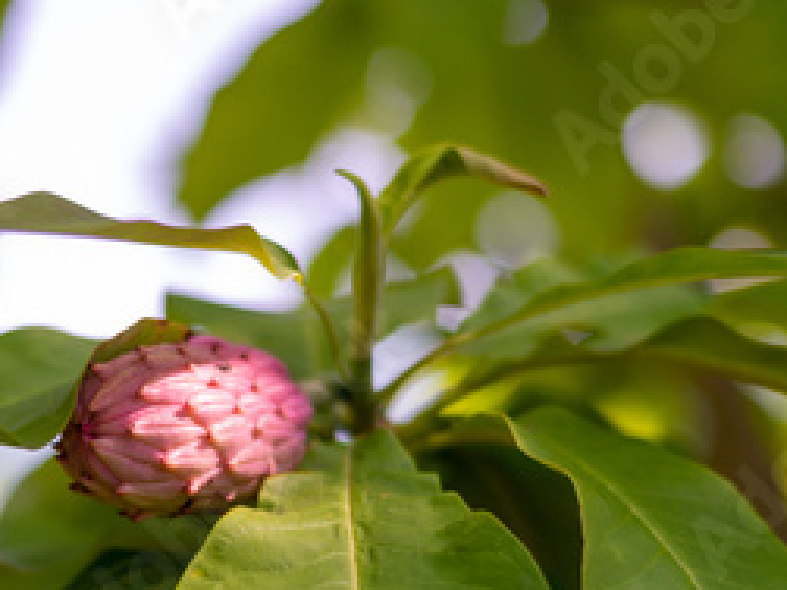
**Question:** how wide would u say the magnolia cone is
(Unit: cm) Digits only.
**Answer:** 5.3

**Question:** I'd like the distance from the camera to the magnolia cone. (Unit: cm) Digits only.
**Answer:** 61.4

